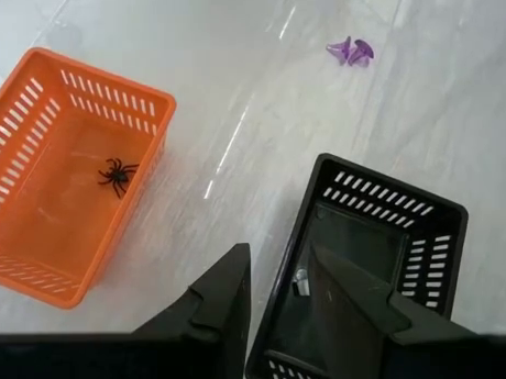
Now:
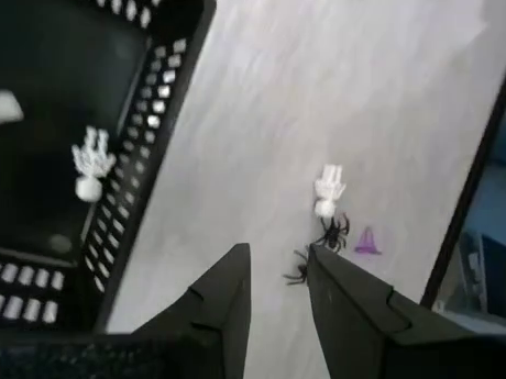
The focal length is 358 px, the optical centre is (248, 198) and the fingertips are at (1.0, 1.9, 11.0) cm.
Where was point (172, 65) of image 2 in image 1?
[439, 249]
